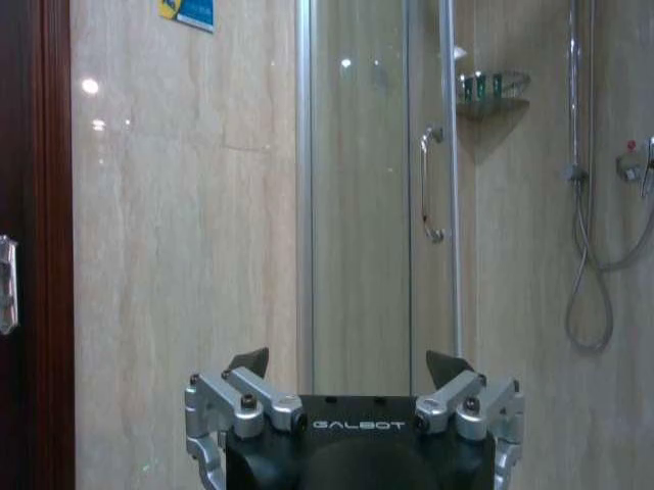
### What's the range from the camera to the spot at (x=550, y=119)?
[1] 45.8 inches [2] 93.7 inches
1

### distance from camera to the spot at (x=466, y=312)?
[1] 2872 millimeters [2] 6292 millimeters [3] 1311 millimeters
3

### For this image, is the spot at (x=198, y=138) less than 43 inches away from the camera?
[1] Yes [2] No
1

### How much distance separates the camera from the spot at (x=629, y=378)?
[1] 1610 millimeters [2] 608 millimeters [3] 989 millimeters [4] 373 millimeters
3

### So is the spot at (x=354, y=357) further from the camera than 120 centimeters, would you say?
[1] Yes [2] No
2

